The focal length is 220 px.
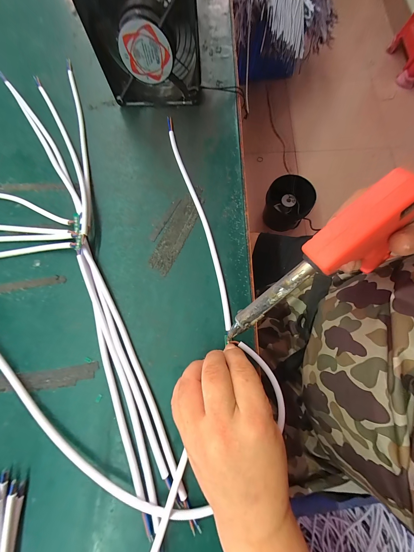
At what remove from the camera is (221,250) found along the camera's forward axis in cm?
25.8

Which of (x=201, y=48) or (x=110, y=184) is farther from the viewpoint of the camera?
(x=201, y=48)

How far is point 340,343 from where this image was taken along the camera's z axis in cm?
25.2

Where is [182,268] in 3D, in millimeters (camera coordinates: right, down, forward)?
(-29, -9, 255)

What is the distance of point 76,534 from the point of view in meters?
0.198

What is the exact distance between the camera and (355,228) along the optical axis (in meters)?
0.152

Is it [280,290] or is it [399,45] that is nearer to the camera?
[280,290]

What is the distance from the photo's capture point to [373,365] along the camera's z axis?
218 mm

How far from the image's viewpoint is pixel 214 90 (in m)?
0.306

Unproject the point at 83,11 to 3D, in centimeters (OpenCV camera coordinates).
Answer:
(-12.8, -27.3, 22.7)

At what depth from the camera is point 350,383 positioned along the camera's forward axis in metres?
0.231

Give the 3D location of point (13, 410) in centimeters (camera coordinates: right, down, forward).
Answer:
(-19.8, 13.8, 22.5)

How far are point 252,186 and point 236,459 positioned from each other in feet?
4.492

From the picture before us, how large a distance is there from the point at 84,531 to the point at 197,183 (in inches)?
14.72

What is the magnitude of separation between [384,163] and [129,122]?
145.5cm

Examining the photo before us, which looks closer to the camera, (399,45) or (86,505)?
(86,505)

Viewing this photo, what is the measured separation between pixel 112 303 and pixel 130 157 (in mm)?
199

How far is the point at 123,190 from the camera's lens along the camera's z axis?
285 millimetres

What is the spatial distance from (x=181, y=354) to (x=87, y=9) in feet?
1.212

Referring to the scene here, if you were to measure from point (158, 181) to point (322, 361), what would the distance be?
307mm

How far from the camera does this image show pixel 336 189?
4.384ft

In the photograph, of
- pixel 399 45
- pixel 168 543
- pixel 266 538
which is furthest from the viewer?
pixel 399 45

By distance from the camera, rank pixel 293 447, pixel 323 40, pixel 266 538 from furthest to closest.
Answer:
pixel 323 40 > pixel 293 447 > pixel 266 538
